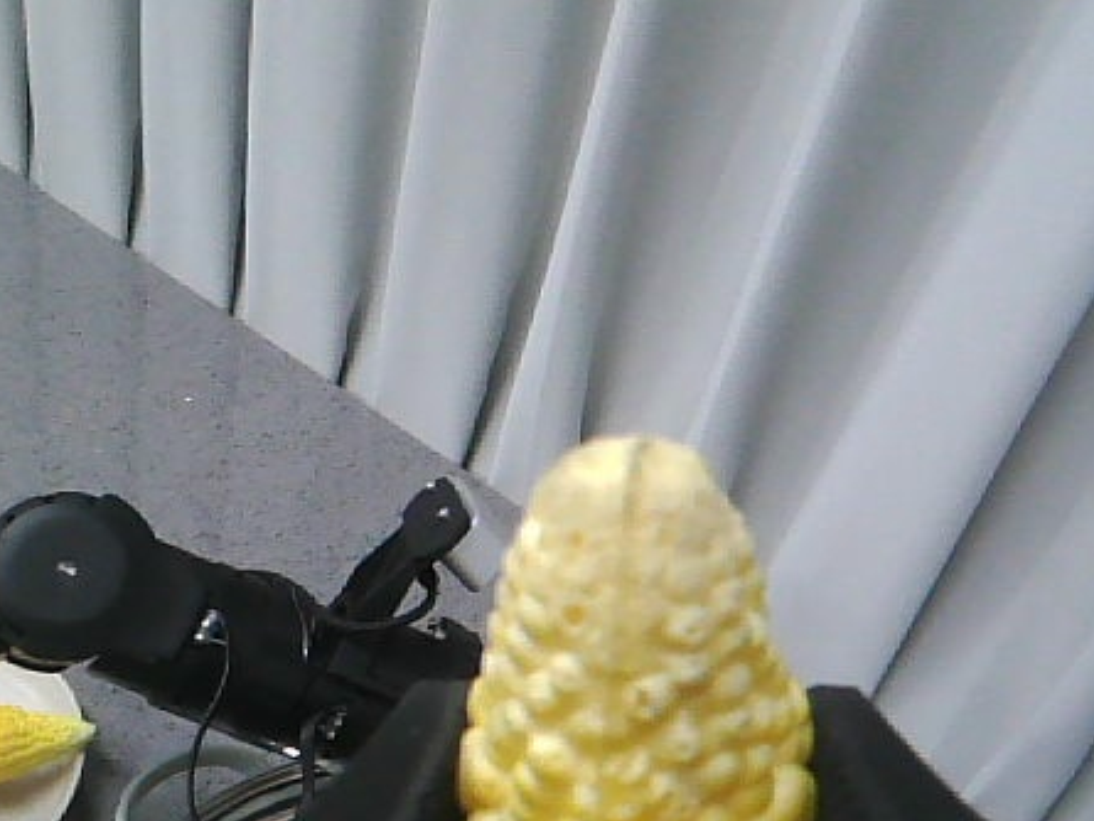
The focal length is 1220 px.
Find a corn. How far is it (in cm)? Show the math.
Location: (637, 792)
Opposite edges: (460, 768), (805, 768)
Size in the image = 805 - 460 = 345 px
Real size: about 2.9 cm
Distance from the camera = focal length * real size / size in the image = 1220 * 2.9 / 345 = 10.3 cm
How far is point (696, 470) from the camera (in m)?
0.108
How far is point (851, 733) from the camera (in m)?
0.105
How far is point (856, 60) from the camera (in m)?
0.596
